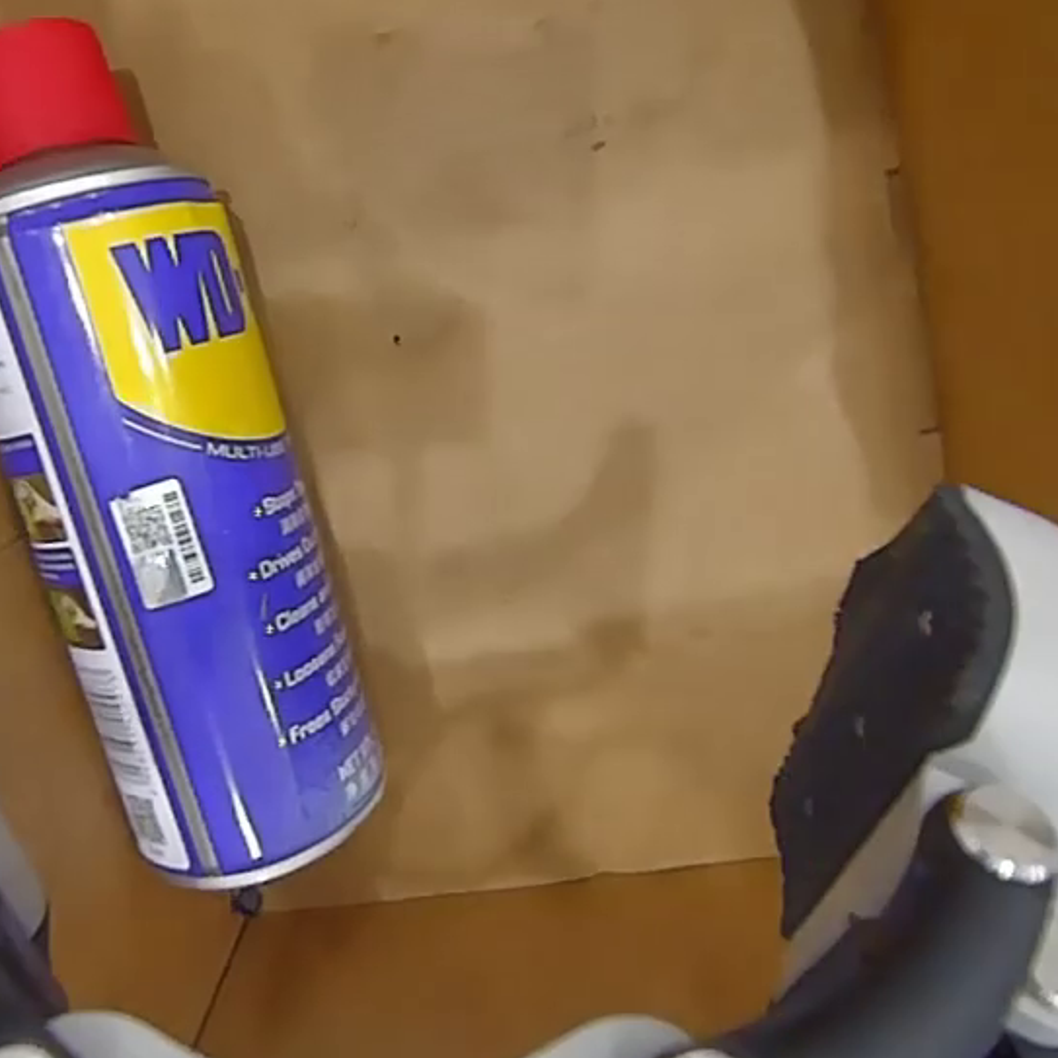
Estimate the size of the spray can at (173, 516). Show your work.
Physical span ≈ 19.7 cm
Edges: (9, 26), (293, 872)
Span in the image = √((293 - 9)² + (872 - 26)²) = 892 px
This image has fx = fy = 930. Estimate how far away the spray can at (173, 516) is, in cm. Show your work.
Depth = focal length · physical span / span in the image = 930 · 19.7 / 892 = 20.5 cm
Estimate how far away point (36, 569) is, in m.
0.22
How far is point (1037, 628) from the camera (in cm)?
7.6
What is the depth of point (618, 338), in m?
0.23
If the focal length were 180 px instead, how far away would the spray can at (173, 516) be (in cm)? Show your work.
Depth = focal length · physical span / span in the image = 180 · 19.7 / 892 = 4.0 cm
